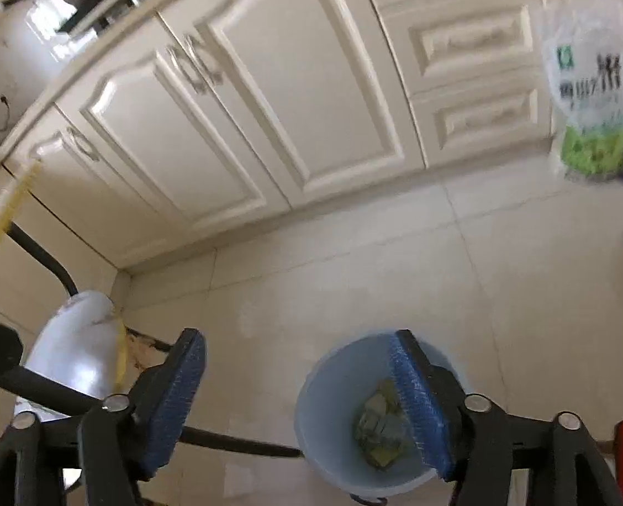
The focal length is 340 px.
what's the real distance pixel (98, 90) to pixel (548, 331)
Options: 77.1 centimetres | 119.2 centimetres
119.2 centimetres
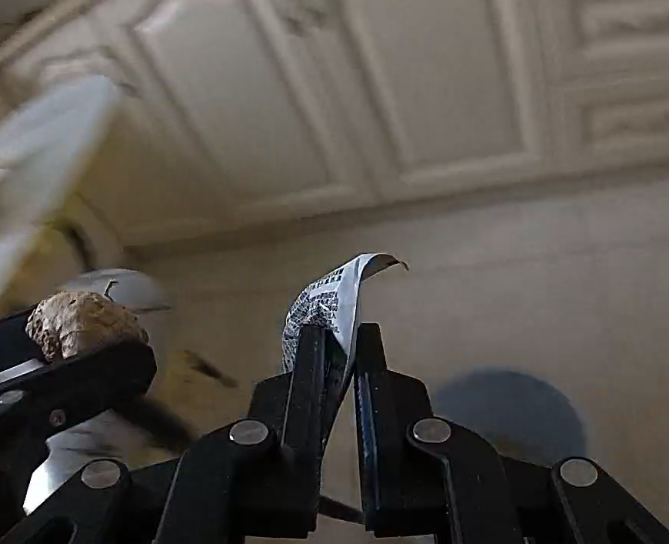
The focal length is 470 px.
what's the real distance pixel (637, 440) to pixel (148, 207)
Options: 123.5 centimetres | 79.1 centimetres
123.5 centimetres
